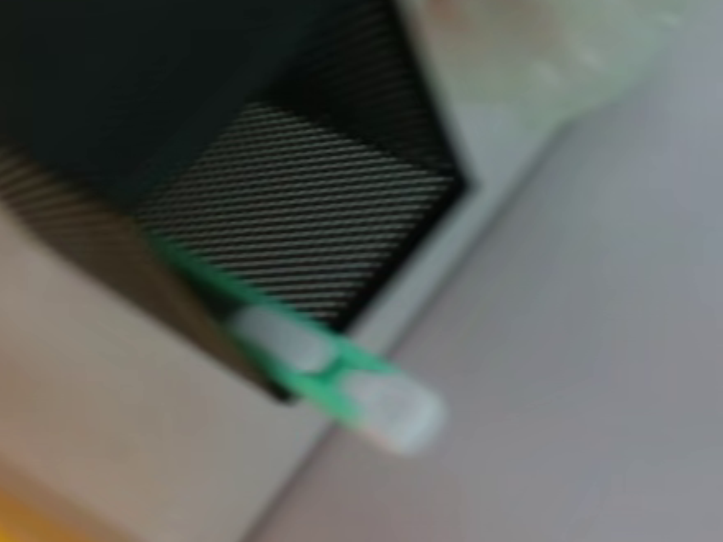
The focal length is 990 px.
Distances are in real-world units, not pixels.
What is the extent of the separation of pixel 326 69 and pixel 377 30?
0.032 meters

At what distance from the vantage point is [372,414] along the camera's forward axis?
20.7 cm

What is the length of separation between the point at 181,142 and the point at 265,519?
26.8cm

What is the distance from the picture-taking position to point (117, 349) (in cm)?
32.8

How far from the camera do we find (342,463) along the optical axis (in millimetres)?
415

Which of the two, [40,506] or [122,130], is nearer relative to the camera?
[122,130]

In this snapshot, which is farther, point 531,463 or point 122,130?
point 531,463

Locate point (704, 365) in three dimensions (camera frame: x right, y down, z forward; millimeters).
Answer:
(128, 35, 369)

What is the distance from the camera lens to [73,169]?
18.7cm

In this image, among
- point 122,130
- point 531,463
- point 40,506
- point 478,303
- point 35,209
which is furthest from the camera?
point 478,303

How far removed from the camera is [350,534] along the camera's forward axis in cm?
39.6

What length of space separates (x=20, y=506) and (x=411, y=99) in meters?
0.191

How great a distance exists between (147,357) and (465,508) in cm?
13.3

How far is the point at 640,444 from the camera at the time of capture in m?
0.363

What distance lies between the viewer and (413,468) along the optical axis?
1.308 feet

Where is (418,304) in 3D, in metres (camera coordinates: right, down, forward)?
(0.025, 0.015, 0.439)

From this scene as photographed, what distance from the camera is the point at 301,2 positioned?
7.56 inches

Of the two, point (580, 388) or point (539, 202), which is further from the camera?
point (539, 202)

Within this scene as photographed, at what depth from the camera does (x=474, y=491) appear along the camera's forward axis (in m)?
0.381

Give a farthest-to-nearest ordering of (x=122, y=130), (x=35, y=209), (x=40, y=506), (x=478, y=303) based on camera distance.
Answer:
(x=478, y=303)
(x=40, y=506)
(x=35, y=209)
(x=122, y=130)

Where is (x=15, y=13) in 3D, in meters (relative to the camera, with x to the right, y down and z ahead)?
(-0.078, -0.058, 0.230)

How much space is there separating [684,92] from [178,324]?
302 mm

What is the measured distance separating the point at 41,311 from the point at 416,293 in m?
0.178
